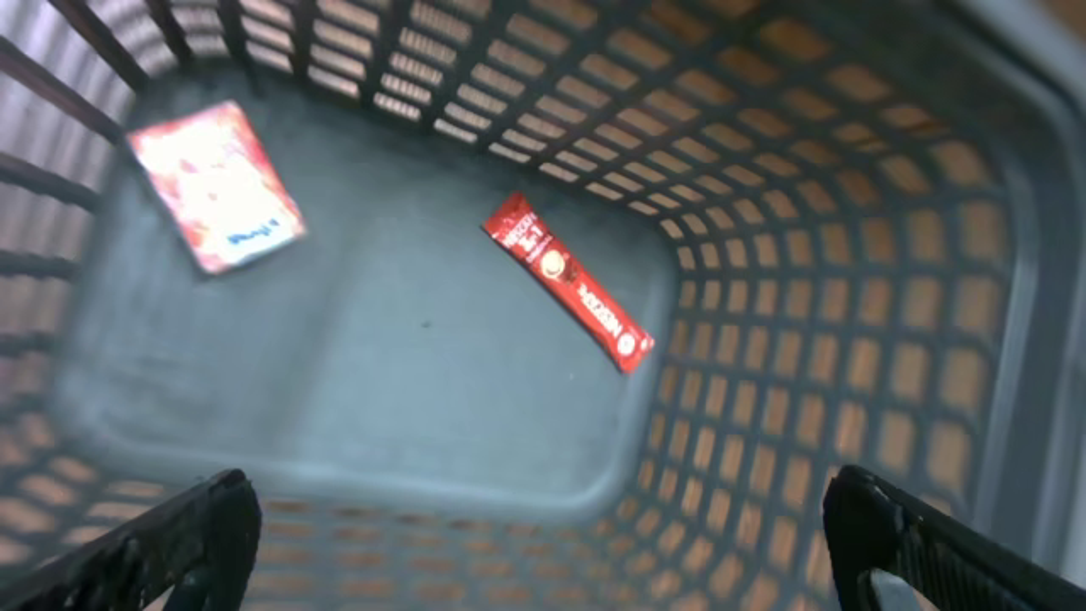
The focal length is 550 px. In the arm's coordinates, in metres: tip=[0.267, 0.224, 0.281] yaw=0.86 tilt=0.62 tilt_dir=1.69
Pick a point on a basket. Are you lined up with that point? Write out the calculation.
Basket: at (798, 162)
Going straight down, the gripper lands at: (353, 355)
Gap right in the picture ≈ 0.200 m
Gap up in the picture ≈ 0.108 m
Picture right, in the arm's axes = (cos(yaw), sin(yaw)) = (cos(0.86), sin(0.86)) = (0.652, 0.758)
Picture up, in the arm's axes = (-sin(yaw), cos(yaw)) = (-0.758, 0.652)
Move = gap right · picture right + gap up · picture up = 0.200 · (0.652, 0.758) + 0.108 · (-0.758, 0.652) = (0.049, 0.222) m
New position = tip + move = (0.267, 0.224) + (0.049, 0.222) = (0.316, 0.446) m
Distance to move = √(0.049² + 0.222²) = 0.227 m
Lined up (within 0.02 m)? 0.227 ≥ 0.02, so no
